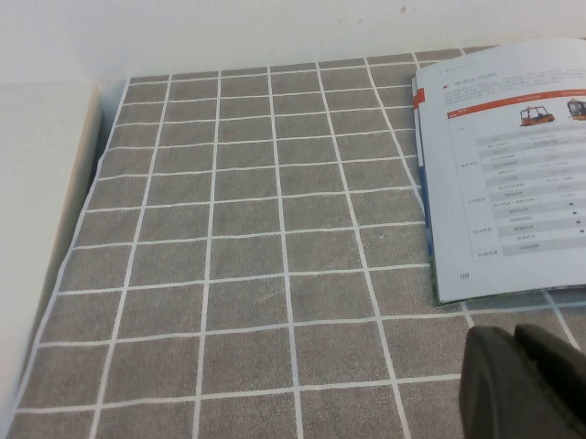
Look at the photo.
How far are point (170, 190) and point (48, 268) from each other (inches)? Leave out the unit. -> 4
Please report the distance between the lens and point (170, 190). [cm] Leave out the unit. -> 40
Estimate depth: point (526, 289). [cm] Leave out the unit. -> 30
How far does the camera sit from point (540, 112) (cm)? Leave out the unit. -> 40
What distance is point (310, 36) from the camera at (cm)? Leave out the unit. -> 54
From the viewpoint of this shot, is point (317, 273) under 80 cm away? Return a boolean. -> true
